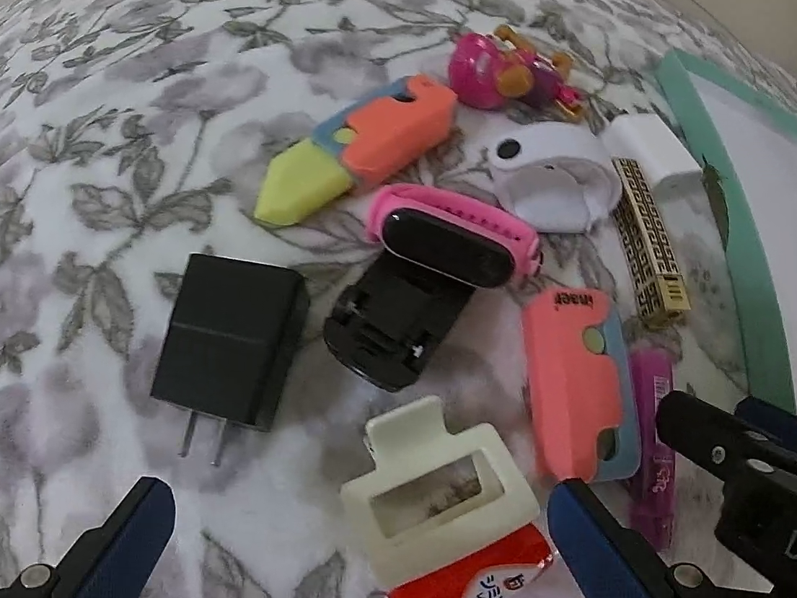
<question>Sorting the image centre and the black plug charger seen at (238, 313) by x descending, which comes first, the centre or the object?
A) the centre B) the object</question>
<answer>A</answer>
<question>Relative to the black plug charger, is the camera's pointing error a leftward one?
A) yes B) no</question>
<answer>B</answer>
